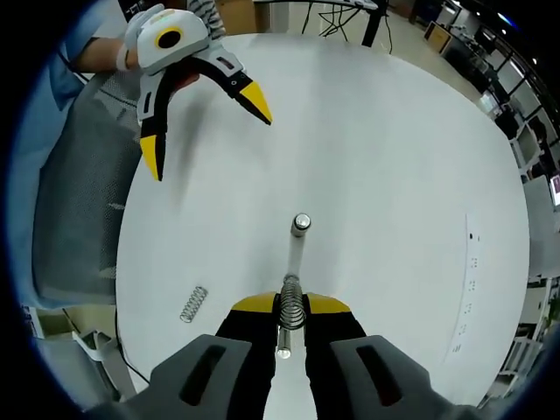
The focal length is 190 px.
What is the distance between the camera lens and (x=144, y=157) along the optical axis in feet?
0.453

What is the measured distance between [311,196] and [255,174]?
7.2cm

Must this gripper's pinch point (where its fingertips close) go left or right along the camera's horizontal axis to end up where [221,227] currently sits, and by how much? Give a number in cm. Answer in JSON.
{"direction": "left", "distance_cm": 7.9}

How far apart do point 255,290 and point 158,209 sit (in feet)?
0.542

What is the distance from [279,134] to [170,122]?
19.4 centimetres

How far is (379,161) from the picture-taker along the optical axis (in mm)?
226

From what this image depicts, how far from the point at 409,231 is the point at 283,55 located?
398 mm

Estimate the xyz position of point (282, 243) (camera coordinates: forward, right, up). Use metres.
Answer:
(0.200, -0.006, -0.032)

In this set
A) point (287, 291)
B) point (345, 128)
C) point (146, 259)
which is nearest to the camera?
point (287, 291)

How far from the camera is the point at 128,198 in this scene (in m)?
0.210

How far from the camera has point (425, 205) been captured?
8.40 inches

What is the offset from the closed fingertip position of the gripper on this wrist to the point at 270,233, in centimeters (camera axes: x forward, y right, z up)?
(7.7, -2.3, 4.0)

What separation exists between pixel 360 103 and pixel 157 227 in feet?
1.172

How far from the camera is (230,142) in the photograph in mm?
228

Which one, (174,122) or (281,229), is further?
(174,122)

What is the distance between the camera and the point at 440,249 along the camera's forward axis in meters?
0.199

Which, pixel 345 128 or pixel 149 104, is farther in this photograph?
pixel 345 128

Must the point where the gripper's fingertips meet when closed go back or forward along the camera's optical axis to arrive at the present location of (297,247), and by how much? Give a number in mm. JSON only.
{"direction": "forward", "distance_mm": 74}

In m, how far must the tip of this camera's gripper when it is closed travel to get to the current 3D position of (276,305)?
0.035

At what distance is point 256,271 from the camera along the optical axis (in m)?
0.193

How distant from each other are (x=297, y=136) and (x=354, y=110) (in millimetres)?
110

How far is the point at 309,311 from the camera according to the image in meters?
0.087

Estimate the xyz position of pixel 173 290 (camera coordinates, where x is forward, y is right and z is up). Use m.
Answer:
(0.184, -0.141, -0.094)

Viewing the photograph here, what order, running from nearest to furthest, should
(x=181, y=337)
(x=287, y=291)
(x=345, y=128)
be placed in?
1. (x=287, y=291)
2. (x=181, y=337)
3. (x=345, y=128)

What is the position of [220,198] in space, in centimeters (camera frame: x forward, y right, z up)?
(21.1, -8.1, 1.9)

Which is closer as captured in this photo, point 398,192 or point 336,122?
point 398,192

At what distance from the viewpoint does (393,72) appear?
286 millimetres
